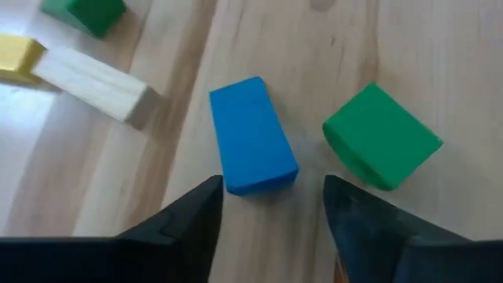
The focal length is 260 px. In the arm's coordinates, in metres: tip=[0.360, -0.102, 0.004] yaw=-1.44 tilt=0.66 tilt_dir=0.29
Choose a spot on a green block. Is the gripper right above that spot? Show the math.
Green block: at (380, 145)
Going straight down, the gripper lands at: (276, 188)
Offset right in the image: about 0.044 m
Offset up in the image: about 0.016 m
Image right, in the arm's axes = (cos(yaw), sin(yaw)) = (cos(-1.44), sin(-1.44)) = (0.130, -0.991)
Image up, in the arm's axes = (-sin(yaw), cos(yaw)) = (0.991, 0.130)
Move = offset right * image right + offset up * image up = 0.044 * (0.130, -0.991) + 0.016 * (0.991, 0.130) = (0.022, -0.042) m
Goal = tip + move = (0.360, -0.102) + (0.022, -0.042) = (0.382, -0.144) m
Length of the move = sqrt(0.022^2 + (-0.042)^2) = 0.047 m
Lined up (within 0.02 m)? 0.047 >= 0.02, so no
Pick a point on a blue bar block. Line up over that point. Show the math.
Blue bar block: at (251, 145)
Going straight down, the gripper lands at: (276, 188)
Offset right in the image: about -0.010 m
Offset up in the image: about 0.017 m
Image right, in the arm's axes = (cos(yaw), sin(yaw)) = (cos(-1.44), sin(-1.44)) = (0.130, -0.991)
Image up, in the arm's axes = (-sin(yaw), cos(yaw)) = (0.991, 0.130)
Move = offset right * image right + offset up * image up = -0.010 * (0.130, -0.991) + 0.017 * (0.991, 0.130) = (0.016, 0.012) m
Goal = tip + move = (0.360, -0.102) + (0.016, 0.012) = (0.376, -0.090) m
Length of the move = sqrt(0.016^2 + 0.012^2) = 0.02000 m
Lined up to begin with (within 0.02 m)? 0.02000 >= 0.02, so no
